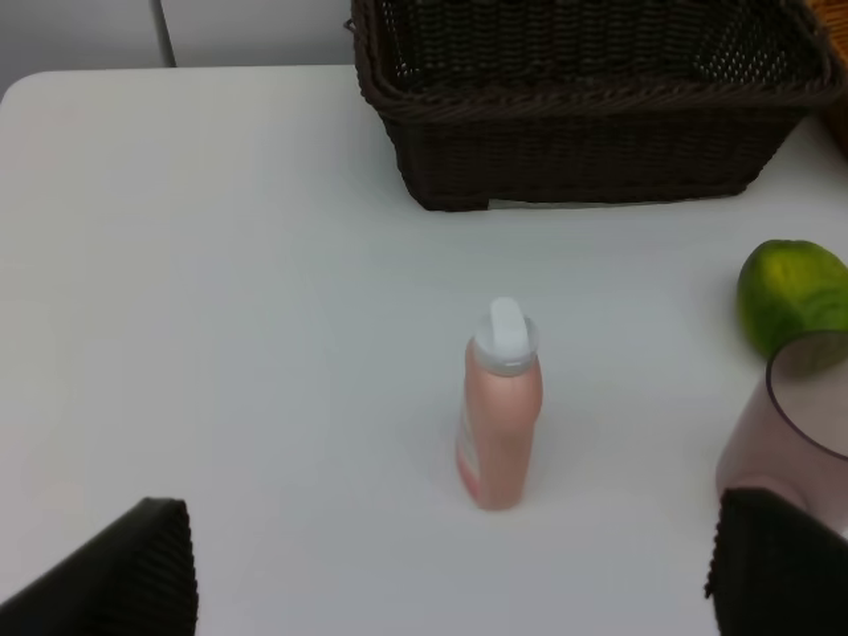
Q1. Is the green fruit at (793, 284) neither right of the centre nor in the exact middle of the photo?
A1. no

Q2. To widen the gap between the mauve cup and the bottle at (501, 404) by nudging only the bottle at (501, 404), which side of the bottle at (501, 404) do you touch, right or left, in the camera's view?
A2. right

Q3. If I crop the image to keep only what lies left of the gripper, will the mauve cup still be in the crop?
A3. no

